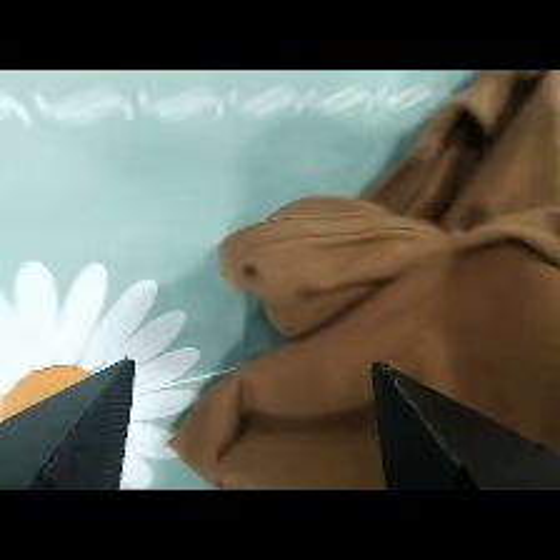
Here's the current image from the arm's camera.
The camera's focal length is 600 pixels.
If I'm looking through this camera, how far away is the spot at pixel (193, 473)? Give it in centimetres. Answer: about 27 cm
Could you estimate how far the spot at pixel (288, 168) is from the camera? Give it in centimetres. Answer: about 25 cm
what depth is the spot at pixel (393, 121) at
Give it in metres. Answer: about 0.27 m
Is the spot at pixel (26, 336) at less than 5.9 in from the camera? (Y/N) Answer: N
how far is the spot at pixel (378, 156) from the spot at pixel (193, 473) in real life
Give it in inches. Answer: about 7 in
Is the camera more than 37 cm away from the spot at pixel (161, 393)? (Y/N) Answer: N
